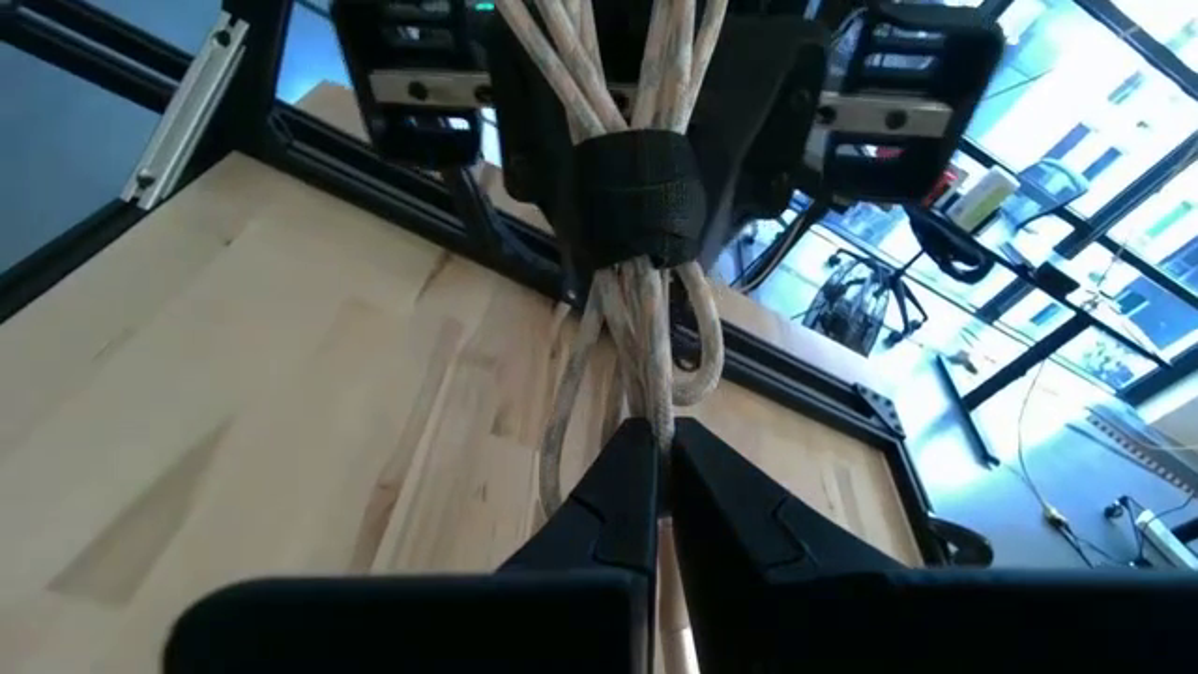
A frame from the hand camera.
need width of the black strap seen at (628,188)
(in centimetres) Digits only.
2.2
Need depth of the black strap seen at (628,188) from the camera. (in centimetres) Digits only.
9.9
